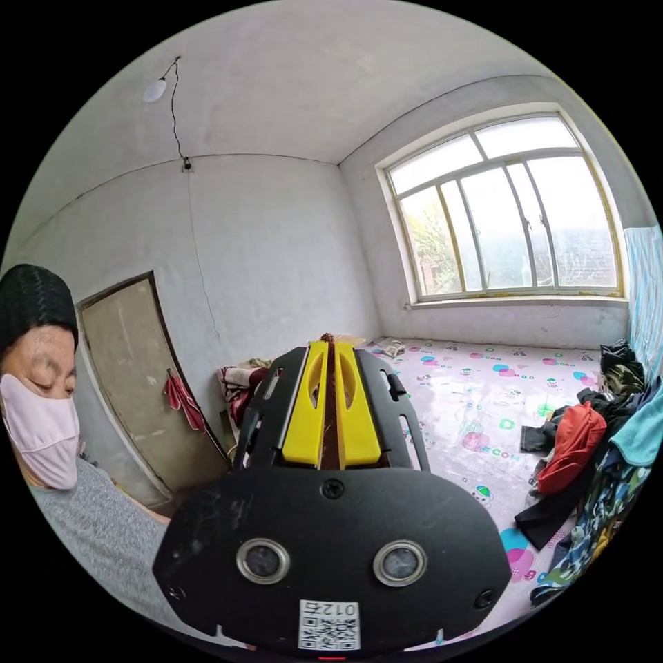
Not the pixel distance, the real one: how far is the spot at pixel column 320, row 225 from the spot at pixel column 302, row 186?
Around 1.8 ft.
Now find how far the spot at pixel column 268, row 348 is from the spot at pixel column 225, row 293.
~2.1 ft
Is the spot at pixel column 320, row 225 or the spot at pixel column 170, row 412 the nearer one?
The spot at pixel column 170, row 412, I think.
Next: depth of the spot at pixel column 268, row 348 minus depth of the spot at pixel column 469, row 487.
The spot at pixel column 268, row 348 sits 4.3 ft further back.
Between the spot at pixel column 469, row 487 and the spot at pixel column 170, row 412, what's the distance?
About 6.9 ft.
Check which of the spot at pixel column 225, row 293 and the spot at pixel column 302, row 186 is farther from the camera.
It would be the spot at pixel column 302, row 186.
What is the distance between the camera and the spot at pixel column 263, row 186?
Looks like 5.2 ft.
